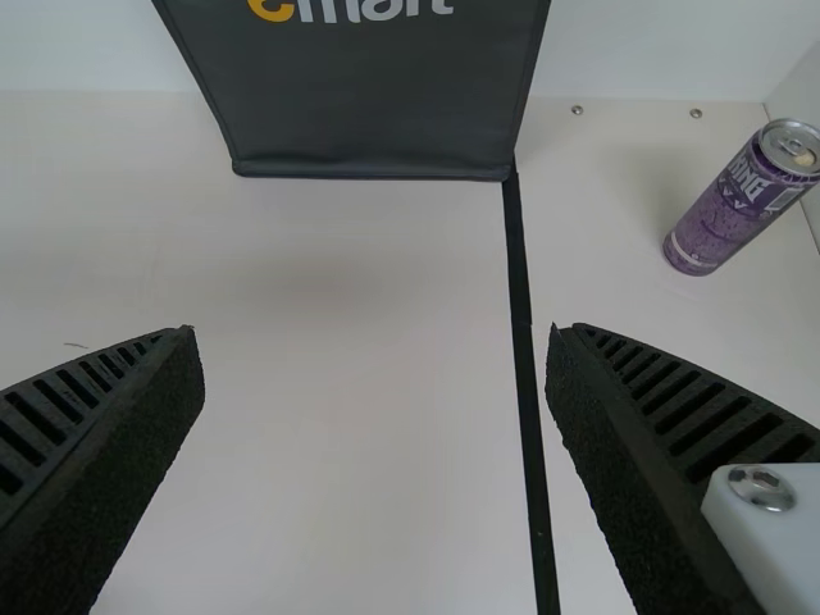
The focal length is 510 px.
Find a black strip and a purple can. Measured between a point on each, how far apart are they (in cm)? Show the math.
Black strip: pixel (514, 221), depth: about 51.8 cm
Purple can: pixel (775, 167), depth: about 36.2 cm
Gap across the image: about 15.9 cm
Depth gap = 51.8 - 36.2 = 15.6 cm
Straight-line distance = sqrt(gap across the image^2 + depth gap^2) = sqrt(15.9^2 + 15.6^2) = 22.3 cm
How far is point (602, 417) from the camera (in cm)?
8.5
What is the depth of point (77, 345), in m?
0.457
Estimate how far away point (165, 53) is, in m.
0.550
